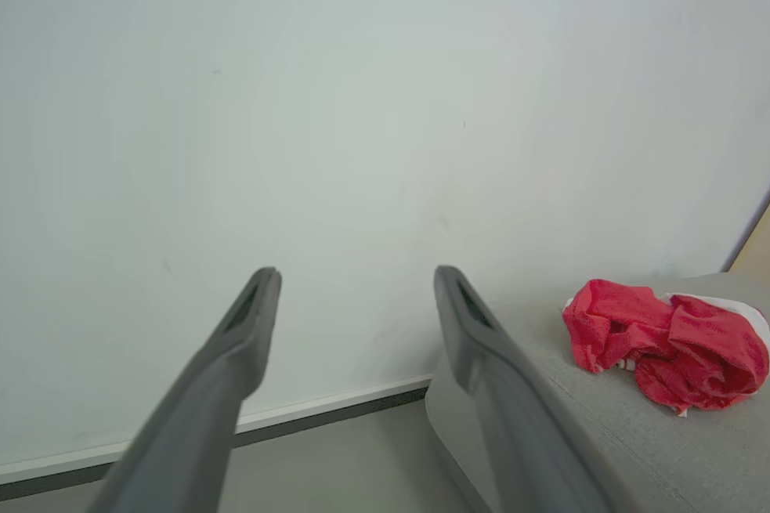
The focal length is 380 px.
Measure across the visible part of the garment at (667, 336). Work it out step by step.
Real span ≈ 14.3 cm
Endpoints: (657, 402), (674, 293)
Span in pixels = sqrt((674 - 657)^2 + (402 - 293)^2) = 110 px
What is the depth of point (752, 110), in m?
0.944
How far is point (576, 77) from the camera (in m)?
0.637
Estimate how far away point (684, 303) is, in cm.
47.5
